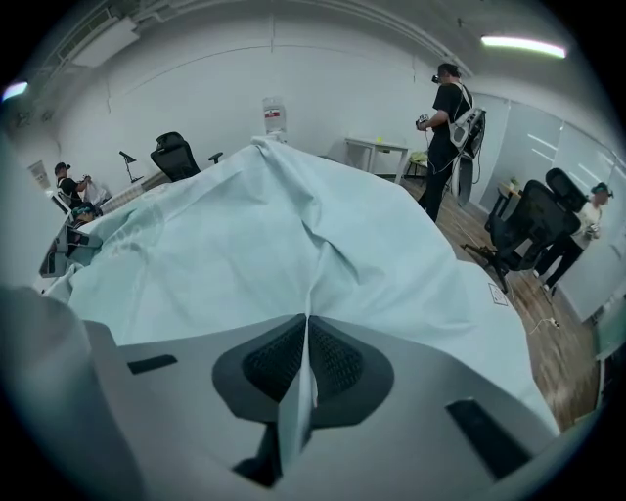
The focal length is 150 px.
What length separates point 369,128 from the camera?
1.955 meters

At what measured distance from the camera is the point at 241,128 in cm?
155.5

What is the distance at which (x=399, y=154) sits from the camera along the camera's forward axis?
2.381m

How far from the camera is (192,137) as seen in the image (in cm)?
139.4

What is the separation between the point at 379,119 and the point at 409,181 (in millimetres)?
1374

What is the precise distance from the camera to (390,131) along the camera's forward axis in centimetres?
203.6

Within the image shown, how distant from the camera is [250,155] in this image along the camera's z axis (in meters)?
0.236

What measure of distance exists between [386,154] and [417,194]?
3.118 ft

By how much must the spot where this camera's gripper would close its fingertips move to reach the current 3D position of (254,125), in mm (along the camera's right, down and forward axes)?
(-746, -1656, 1478)

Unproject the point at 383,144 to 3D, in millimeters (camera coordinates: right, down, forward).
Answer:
(815, -1136, 1369)

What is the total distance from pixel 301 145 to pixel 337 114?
2.367 ft

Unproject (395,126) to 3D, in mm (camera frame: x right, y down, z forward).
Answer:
(1498, -2111, 1987)

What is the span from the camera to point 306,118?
1698 mm

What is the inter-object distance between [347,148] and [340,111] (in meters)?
0.581

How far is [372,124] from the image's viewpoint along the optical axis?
191.8 cm

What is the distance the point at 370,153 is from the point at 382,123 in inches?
22.63

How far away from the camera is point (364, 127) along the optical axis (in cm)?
193.7

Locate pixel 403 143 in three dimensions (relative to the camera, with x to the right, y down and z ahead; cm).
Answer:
(117.3, -130.1, 147.7)

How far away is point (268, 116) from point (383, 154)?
6.811 ft
